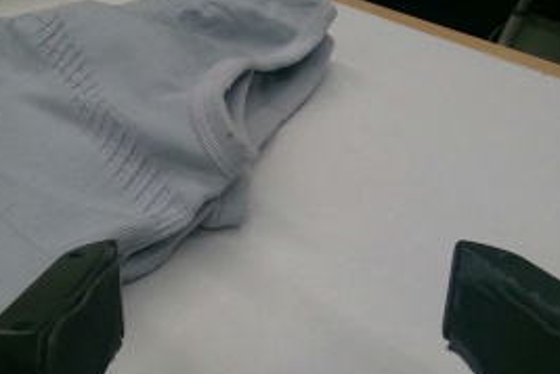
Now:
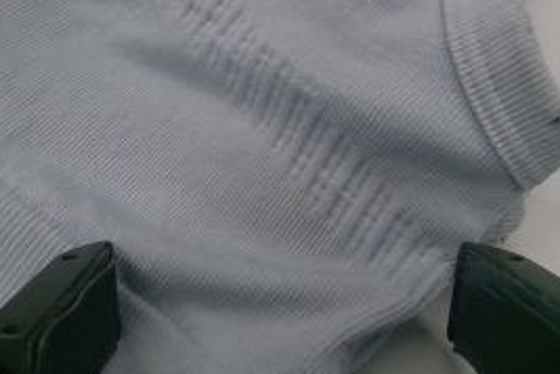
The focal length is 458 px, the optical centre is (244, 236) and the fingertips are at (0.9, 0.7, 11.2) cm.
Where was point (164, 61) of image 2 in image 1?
[47, 104]
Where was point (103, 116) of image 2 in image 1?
[3, 127]
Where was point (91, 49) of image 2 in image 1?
[5, 94]
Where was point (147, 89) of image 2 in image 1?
[35, 118]
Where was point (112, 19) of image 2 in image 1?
[22, 81]
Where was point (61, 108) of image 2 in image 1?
out of view
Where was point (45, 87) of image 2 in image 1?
out of view
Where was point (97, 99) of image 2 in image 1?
[3, 115]
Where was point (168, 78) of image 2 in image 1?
[48, 114]
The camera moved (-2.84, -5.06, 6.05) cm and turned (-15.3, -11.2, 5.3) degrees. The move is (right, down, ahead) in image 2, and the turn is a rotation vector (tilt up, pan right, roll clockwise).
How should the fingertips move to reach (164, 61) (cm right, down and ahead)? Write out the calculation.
Match in image 1: (47, 104)
Lens distortion: small
Corrected for the turn = (47, 104) rotated by (15.3, 11.2, -5.3) degrees = (113, -12)
Shift in y = -12 - 61 = -73 px
Pixels from centre = -12 - 236 = -248 px
Depth = (focal length * move down - pixels from centre * move ahead) / shift = (458 * (-5.06) - (-248) * 6.05) / (-73) = (-2317.48 - (-1500.4)) / (-73) = -817.08 / (-73) = 11.2 cm
Right of the camera = (x - centre x) * depth / focal length = (164 - 244) * 11.2 / 458 = -2.0 cm
Down from the camera = (y - centre y) * depth / focal length = (61 - 236) * 11.2 / 458 = -4.3 cm
From the fingertips = (right, down, depth) - fingertips = (-2.0, -4.3, 11.2) - (0.9, 0.7, 11.2) = (-2.9, -5.0, 0.0) cm
Between the fingers? no
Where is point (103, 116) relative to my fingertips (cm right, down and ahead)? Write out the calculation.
Match in image 1: (3, 127)
Lens distortion: small
Corrected for the turn = (3, 127) rotated by (15.3, 11.2, -5.3) degrees = (77, 21)
Shift in y = 21 - 116 = -95 px
Pixels from centre = 21 - 236 = -215 px
Depth = (focal length * move down - pixels from centre * move ahead) / shift = (458 * (-5.06) - (-215) * 6.05) / (-95) = (-2317.48 - (-1300.75)) / (-95) = -1016.73 / (-95) = 10.7 cm
Right of the camera = (x - centre x) * depth / focal length = (103 - 244) * 10.7 / 458 = -3.3 cm
Down from the camera = (y - centre y) * depth / focal length = (116 - 236) * 10.7 / 458 = -2.8 cm
From the fingertips = (right, down, depth) - fingertips = (-3.3, -2.8, 10.7) - (0.9, 0.7, 11.2) = (-4.2, -3.5, -0.5) cm
Between the fingers? no
